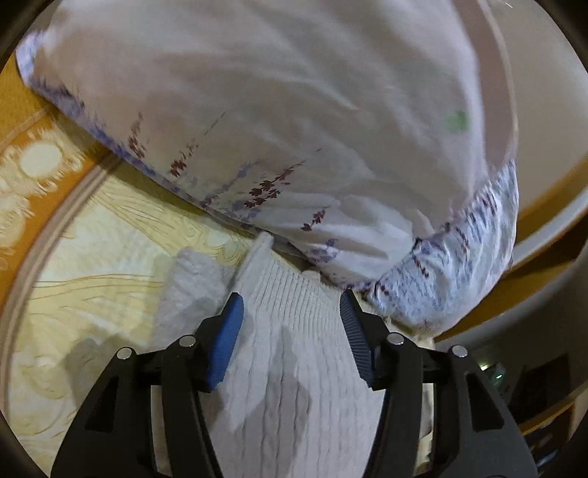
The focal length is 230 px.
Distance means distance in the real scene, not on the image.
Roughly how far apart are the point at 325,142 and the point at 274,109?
0.04 meters

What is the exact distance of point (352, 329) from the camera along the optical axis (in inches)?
3.91

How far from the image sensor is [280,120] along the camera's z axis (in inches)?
4.44

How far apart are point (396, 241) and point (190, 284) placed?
20.8cm

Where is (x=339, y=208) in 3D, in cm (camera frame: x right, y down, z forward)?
(3.9, -2.7, 18.8)

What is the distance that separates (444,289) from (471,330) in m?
1.61

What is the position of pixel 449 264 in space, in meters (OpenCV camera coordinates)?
(0.240, 0.036, 0.289)

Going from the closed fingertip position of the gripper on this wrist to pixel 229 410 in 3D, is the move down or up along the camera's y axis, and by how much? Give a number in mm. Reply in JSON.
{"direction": "down", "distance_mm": 65}

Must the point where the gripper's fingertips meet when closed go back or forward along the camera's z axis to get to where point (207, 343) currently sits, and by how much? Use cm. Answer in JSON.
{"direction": "back", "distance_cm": 5.2}

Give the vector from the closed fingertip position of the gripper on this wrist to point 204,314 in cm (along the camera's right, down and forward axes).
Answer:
(-5.1, 0.9, -0.8)

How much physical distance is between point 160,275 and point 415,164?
7.81 inches

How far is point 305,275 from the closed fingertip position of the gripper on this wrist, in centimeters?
9.9

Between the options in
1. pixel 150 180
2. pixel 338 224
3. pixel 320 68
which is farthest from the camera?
pixel 338 224

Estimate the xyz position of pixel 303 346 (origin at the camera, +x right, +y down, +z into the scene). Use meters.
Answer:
(0.009, 0.088, 0.176)

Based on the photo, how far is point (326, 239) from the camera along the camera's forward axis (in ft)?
0.67

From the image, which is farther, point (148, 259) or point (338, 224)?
point (338, 224)

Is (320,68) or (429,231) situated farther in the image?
(429,231)

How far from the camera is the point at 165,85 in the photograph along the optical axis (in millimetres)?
86

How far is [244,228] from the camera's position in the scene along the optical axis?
195 mm

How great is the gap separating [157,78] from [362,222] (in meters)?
0.19

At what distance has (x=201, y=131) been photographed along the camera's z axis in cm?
11.0

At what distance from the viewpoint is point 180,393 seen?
0.167ft

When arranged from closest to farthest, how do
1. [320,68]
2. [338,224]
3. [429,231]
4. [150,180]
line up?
[320,68] < [150,180] < [338,224] < [429,231]

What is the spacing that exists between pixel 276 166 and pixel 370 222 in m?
0.11

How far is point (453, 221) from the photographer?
0.28 m

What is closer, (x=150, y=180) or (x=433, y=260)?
(x=150, y=180)

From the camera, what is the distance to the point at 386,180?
0.543 ft
